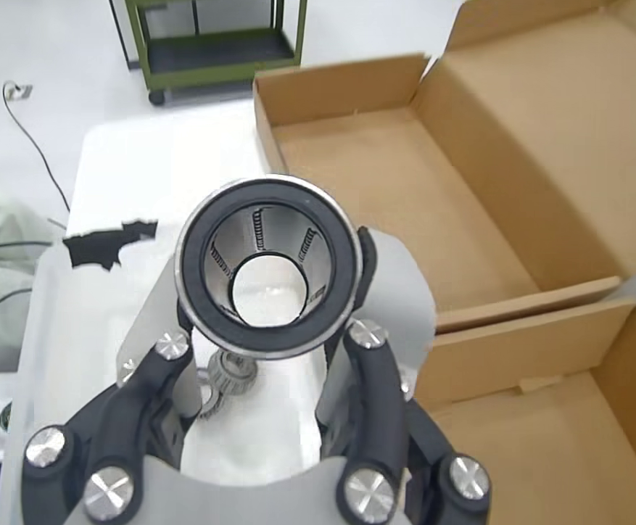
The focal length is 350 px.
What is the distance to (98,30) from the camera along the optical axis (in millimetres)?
1686

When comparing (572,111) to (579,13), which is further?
(579,13)

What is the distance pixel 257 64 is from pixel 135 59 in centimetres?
63.6

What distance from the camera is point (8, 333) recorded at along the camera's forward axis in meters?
0.458

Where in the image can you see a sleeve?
(266, 224)

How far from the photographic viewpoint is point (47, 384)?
0.243m

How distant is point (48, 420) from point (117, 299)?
109 mm

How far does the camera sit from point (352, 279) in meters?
0.092

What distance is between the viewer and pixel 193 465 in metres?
0.231

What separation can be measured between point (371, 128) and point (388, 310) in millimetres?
380

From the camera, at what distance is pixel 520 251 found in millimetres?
339

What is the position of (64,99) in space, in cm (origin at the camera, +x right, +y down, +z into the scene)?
(-113.0, -73.4, 133.9)

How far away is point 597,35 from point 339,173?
317 millimetres

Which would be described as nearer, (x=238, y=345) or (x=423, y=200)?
(x=238, y=345)

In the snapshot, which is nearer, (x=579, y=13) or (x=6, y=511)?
(x=6, y=511)

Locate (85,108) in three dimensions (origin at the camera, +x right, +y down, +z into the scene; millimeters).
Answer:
(-1000, -669, 1313)

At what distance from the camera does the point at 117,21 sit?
1.363m

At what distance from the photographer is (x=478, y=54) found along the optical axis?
40.4 centimetres
